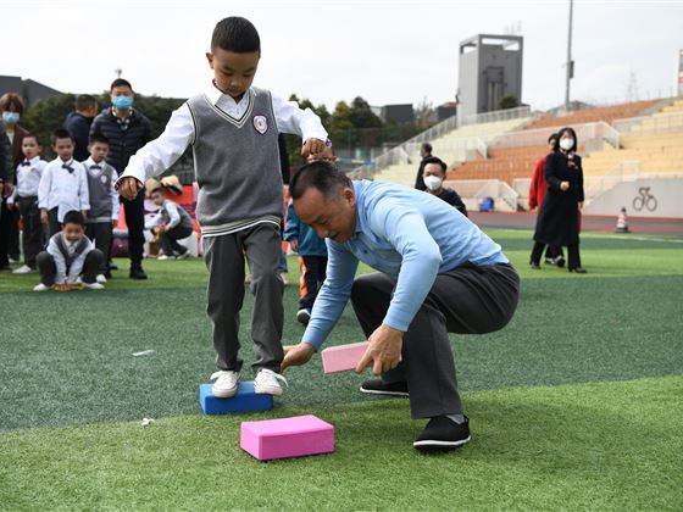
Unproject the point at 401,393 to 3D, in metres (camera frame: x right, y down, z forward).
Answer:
(0.29, 0.66, 3.83)

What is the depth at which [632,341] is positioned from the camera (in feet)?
17.4

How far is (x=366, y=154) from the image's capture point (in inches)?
1896

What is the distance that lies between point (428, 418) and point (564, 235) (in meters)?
7.60

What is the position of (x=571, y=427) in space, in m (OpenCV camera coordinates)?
(0.94, 0.70, 3.28)

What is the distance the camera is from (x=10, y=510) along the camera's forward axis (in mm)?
2303

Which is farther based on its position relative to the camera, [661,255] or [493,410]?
[661,255]

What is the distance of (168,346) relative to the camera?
192 inches

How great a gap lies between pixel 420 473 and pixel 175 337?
114 inches

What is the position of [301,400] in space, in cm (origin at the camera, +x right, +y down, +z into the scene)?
(-19, 68, 374)

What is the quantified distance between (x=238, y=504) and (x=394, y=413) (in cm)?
125

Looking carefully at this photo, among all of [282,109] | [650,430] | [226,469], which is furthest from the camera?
[282,109]

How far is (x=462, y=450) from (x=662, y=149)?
28.7m

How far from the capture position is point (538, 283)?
874cm

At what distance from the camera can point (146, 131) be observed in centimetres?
852

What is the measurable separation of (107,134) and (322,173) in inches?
241

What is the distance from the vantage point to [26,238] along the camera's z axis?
940cm

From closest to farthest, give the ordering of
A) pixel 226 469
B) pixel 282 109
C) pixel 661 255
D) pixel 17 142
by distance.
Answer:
pixel 226 469 → pixel 282 109 → pixel 17 142 → pixel 661 255

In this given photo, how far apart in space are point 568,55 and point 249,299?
145 ft

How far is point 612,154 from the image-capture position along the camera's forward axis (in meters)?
31.3

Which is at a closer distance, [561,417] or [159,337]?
[561,417]

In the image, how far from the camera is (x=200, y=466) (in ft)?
8.93

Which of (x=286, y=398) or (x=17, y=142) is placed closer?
(x=286, y=398)
